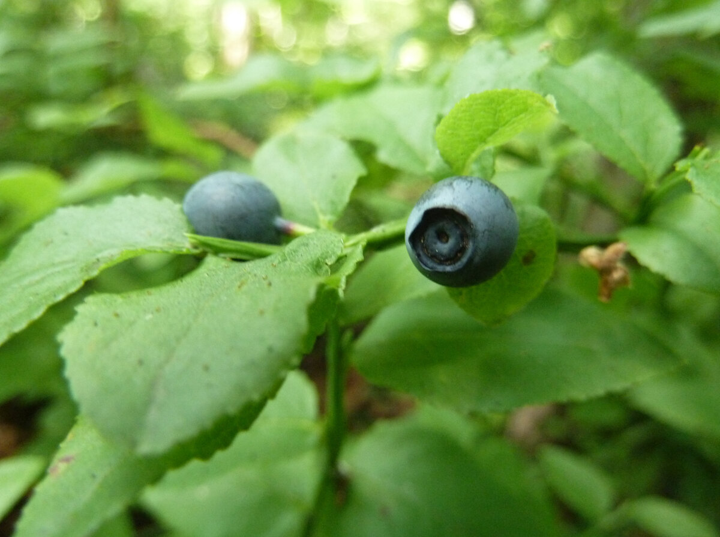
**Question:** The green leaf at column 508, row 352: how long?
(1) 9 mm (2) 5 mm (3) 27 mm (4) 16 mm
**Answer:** 3

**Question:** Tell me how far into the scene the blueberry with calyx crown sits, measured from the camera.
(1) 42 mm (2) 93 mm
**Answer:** 1

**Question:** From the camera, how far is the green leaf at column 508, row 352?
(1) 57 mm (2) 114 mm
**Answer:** 1

